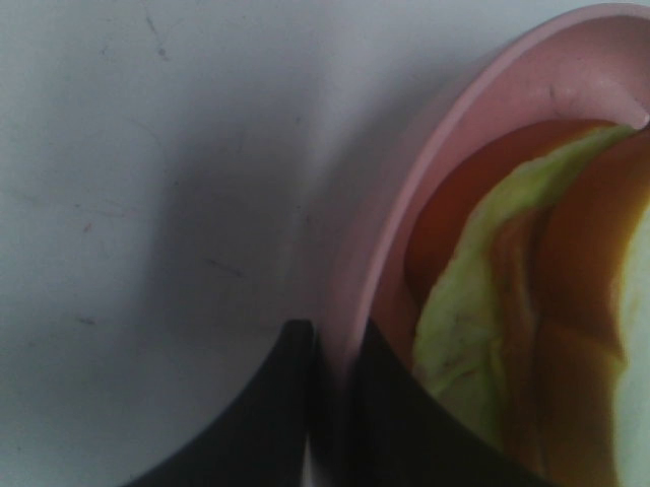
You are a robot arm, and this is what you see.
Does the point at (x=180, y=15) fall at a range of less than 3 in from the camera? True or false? False.
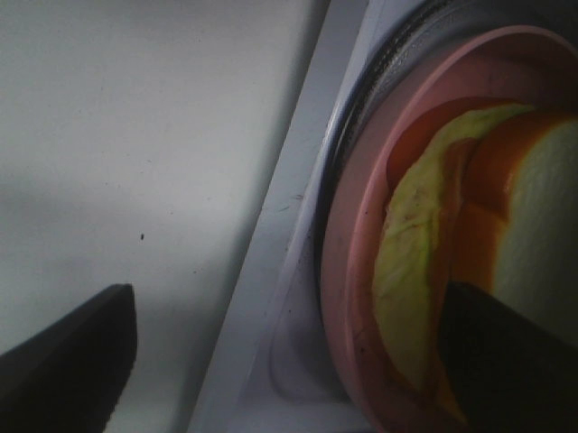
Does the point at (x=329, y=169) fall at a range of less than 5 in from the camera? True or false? False.
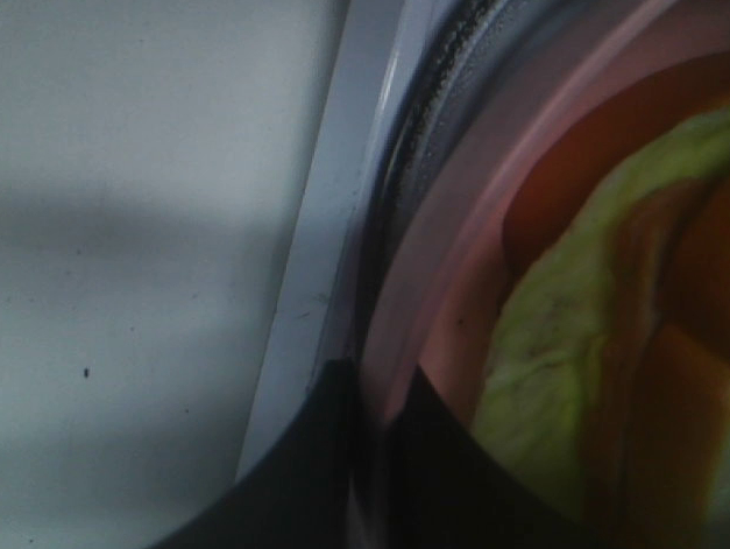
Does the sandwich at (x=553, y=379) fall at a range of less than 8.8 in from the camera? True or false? True.
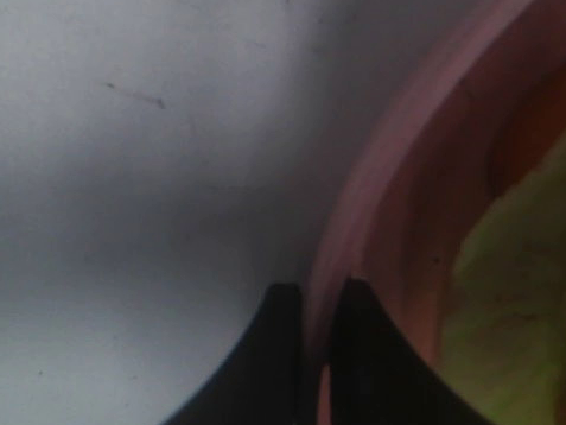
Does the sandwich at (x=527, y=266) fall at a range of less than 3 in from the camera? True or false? False.
